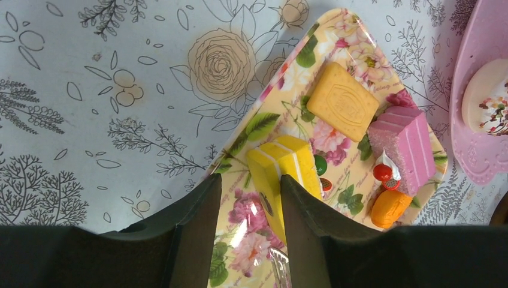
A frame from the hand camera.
1. Is the yellow biscuit cake at (x=342, y=103) at a distance of at most 100 mm from the gripper's fingertips, in a straight line? Return a boolean.
True
2. Image-space vertical direction of the floral tray at (x=337, y=41) relative to the yellow biscuit cake at (x=342, y=103): up or down?
Up.
3. Quick check: is the pink cake at (x=397, y=133) more than 230 mm away from the fingertips on the gripper, as the crow flies? Return a boolean.
False
4. Which horizontal direction in the frame should the gripper slide to get away from the floral tray at (x=337, y=41)?
Left.
